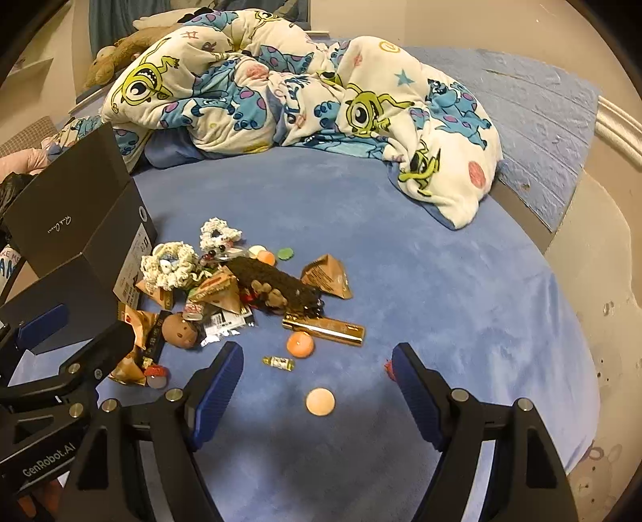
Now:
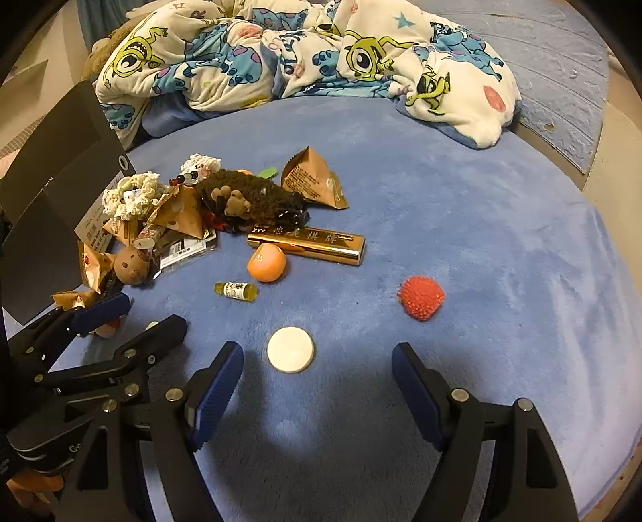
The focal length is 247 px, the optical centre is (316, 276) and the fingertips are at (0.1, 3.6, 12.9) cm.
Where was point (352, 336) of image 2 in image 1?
[357, 393]
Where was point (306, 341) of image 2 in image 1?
[330, 397]
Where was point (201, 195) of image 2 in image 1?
[242, 283]
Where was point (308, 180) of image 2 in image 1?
[326, 278]
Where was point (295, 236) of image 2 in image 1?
[318, 325]
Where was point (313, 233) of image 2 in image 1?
[331, 323]
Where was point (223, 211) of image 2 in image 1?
[264, 302]
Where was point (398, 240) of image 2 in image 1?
[387, 326]
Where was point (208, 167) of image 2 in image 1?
[231, 238]
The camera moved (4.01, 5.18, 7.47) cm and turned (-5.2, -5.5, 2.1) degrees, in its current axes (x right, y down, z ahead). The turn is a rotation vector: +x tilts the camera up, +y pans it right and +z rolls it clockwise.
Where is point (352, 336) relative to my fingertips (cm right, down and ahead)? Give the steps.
Match in image 1: (357, 393)
Lens distortion: too large to triangulate
Depth: about 12.8 cm
Right of the camera = (x - centre x) * depth / focal length = (352 - 316) * 12.8 / 247 = 1.9 cm
Down from the camera = (y - centre y) * depth / focal length = (336 - 276) * 12.8 / 247 = 3.1 cm
From the fingertips = (right, down, depth) - fingertips = (1.9, 3.1, 12.8) - (0.1, 3.6, 12.9) = (1.8, -0.5, -0.1) cm
If I closed now, would that point be between the fingertips? yes
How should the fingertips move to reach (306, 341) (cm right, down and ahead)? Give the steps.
Match in image 1: (330, 397)
Lens distortion: small
Corrected for the turn = (330, 397) rotated by (5.2, 5.5, -2.1) degrees = (357, 370)
Parallax in x = 357 - 306 = 51 px
Pixels from centre = 357 - 316 = 41 px
Depth = (focal length * move right - pixels from centre * move ahead) / parallax = (247 * 4.01 - 41 * 7.47) / 51 = (990.47 - 306.27) / 51 = 684.2 / 51 = 13.4 cm
Right of the camera = (x - centre x) * depth / focal length = (306 - 316) * 13.4 / 247 = -0.5 cm
Down from the camera = (y - centre y) * depth / focal length = (341 - 276) * 13.4 / 247 = 3.5 cm
From the fingertips = (right, down, depth) - fingertips = (-0.5, 3.5, 13.4) - (0.1, 3.6, 12.9) = (-0.6, -0.1, 0.5) cm
If I closed now, would that point be between the fingertips? yes
